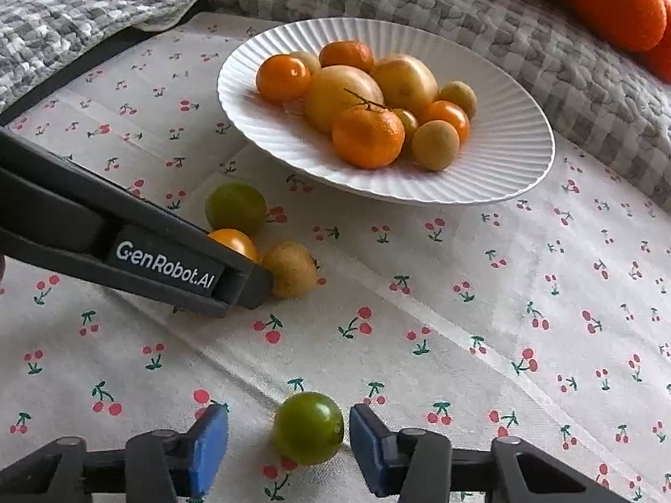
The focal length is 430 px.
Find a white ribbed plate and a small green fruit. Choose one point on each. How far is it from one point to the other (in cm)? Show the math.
White ribbed plate: pixel (511, 163), depth ≈ 21.3 cm
Small green fruit: pixel (308, 428), depth ≈ 15.1 cm
Offset across the image ≈ 17.5 cm
Depth offset = 21.3 - 15.1 = 6.2 cm
Straight-line distance = √(offset across the image² + depth offset²) = √(17.5² + 6.2²) = 18.6 cm
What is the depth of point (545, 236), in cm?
22.9
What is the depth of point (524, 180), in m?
0.194
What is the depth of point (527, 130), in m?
0.226
